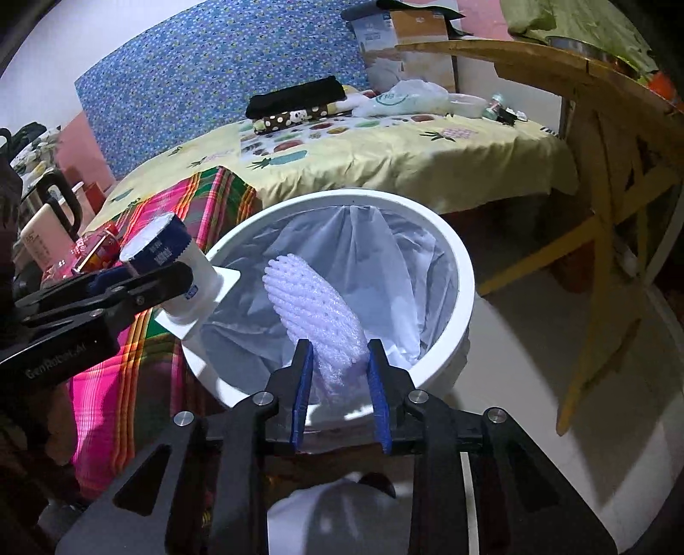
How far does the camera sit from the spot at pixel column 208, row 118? Somewhere near 110.4 centimetres.
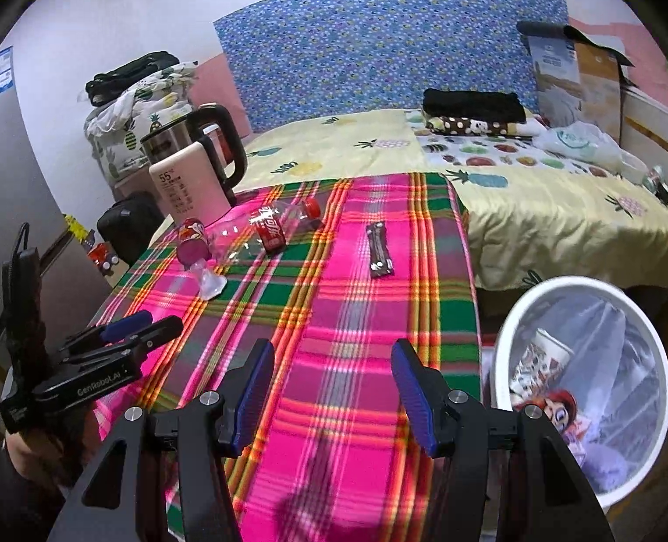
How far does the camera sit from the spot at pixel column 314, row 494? Somewhere near 13.9 centimetres.
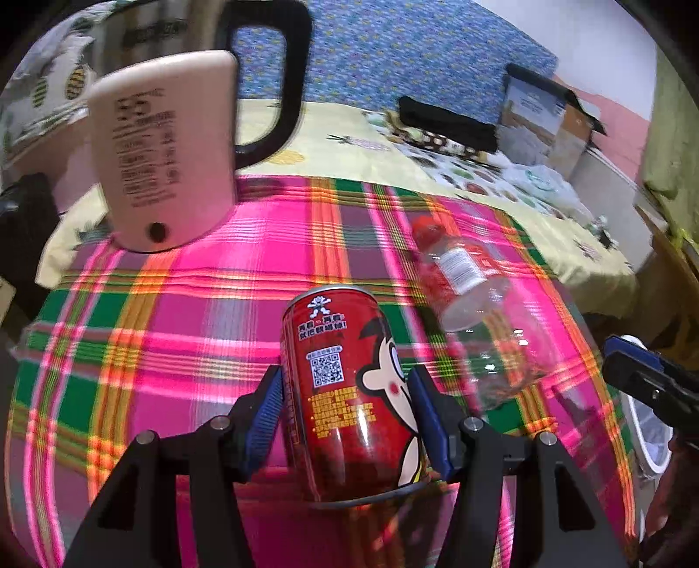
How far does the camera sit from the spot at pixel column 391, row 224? Somewhere near 27.0 centimetres.
